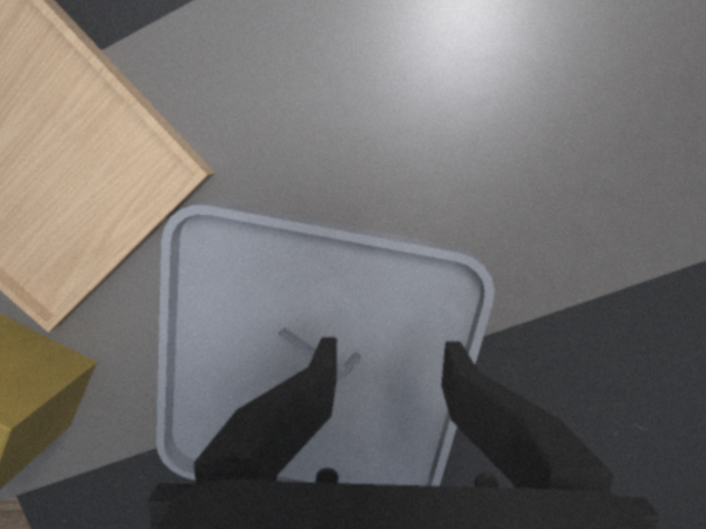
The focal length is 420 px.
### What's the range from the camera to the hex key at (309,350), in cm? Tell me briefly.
About 25.7 centimetres.

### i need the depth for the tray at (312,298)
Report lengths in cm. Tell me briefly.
Roughly 25.3 centimetres from the viewpoint.

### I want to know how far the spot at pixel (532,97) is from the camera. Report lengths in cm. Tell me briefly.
Somewhere near 21.1 centimetres.

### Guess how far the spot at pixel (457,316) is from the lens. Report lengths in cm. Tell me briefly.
It's roughly 24.7 centimetres from the lens.

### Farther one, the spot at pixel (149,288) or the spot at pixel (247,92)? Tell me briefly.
The farther one is the spot at pixel (149,288).

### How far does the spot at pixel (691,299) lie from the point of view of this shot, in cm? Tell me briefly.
23.6 centimetres, roughly.

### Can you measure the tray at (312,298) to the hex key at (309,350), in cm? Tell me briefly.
About 3.2 centimetres.

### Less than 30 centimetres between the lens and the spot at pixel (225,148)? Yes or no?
yes

